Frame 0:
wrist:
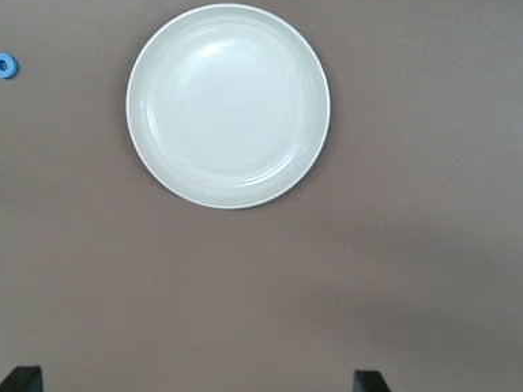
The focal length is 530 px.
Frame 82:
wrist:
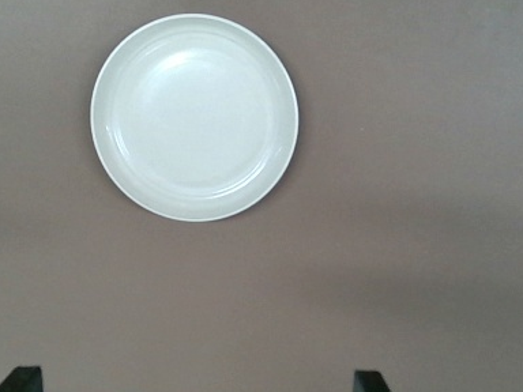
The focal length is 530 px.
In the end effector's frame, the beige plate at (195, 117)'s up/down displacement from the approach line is 3 inches up.
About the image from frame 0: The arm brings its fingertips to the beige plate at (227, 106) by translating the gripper 0 inches to the right, 4 inches up and 15 inches forward.
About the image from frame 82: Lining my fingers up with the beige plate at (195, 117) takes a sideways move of 1 inch to the left.
